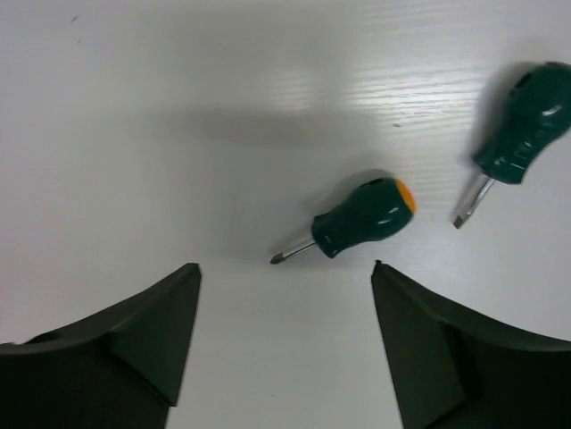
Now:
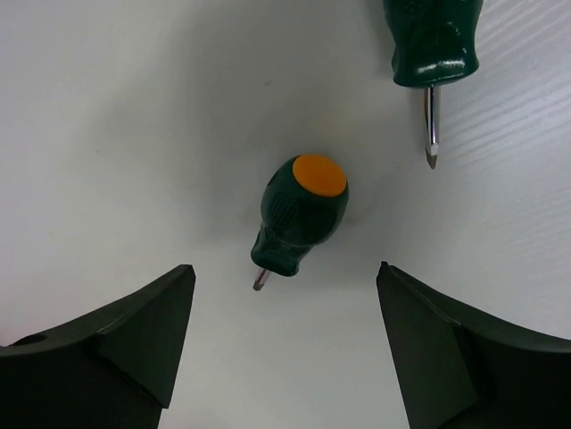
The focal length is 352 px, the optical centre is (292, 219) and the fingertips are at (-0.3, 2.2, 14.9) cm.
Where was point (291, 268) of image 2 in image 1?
[336, 251]
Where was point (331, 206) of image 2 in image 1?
[407, 217]
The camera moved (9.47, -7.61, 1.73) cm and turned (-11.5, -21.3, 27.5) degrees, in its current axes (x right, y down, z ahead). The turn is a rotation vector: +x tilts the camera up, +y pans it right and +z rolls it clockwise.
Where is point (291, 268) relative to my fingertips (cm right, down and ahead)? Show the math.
Same point in image 1: (336, 251)
Lens distortion: small
Corrected for the turn = (336, 251) rotated by (11.5, 21.3, -27.5) degrees = (472, 120)
Shift in x = 472 - 291 = 181 px
Pixels from centre = 472 - 292 = 180 px
Depth = (focal length × move right - pixels from centre × move ahead) / shift = (352 × 9.47 - 180 × 1.73) / 181 = (3333.44 - 311.4) / 181 = 3022.04 / 181 = 16.7 cm
Right of the camera = (x - centre x) × depth / focal length = (291 - 292) × 16.7 / 352 = 0.0 cm
Down from the camera = (y - centre y) × depth / focal length = (268 - 219) × 16.7 / 352 = 2.3 cm
From the fingertips = (right, down, depth) - fingertips = (0.0, 2.3, 16.7) - (-0.3, 2.2, 14.9) = (0.3, 0.1, 1.8) cm
Between the fingers? maybe
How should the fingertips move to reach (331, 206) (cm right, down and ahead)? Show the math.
Same point in image 1: (407, 217)
Lens distortion: small
Corrected for the turn = (407, 217) rotated by (11.5, 21.3, -27.5) degrees = (546, 34)
Shift in x = 546 - 331 = 215 px
Pixels from centre = 546 - 292 = 254 px
Depth = (focal length × move right - pixels from centre × move ahead) / shift = (352 × 9.47 - 254 × 1.73) / 215 = (3333.44 - 439.42) / 215 = 2894.02 / 215 = 13.5 cm
Right of the camera = (x - centre x) × depth / focal length = (331 - 292) × 13.5 / 352 = 1.5 cm
Down from the camera = (y - centre y) × depth / focal length = (206 - 219) × 13.5 / 352 = -0.5 cm
From the fingertips = (right, down, depth) - fingertips = (1.5, -0.5, 13.5) - (-0.3, 2.2, 14.9) = (1.8, -2.7, -1.4) cm
Between the fingers? no
